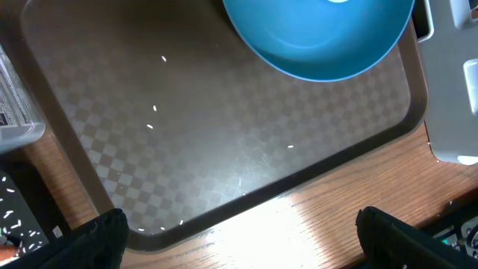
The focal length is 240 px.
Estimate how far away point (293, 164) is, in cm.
29.1
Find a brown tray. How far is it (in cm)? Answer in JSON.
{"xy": [195, 133], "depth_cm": 26.7}
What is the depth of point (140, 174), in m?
0.262
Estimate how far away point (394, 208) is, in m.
0.328
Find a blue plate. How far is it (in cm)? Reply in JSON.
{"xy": [323, 39], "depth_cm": 27.8}
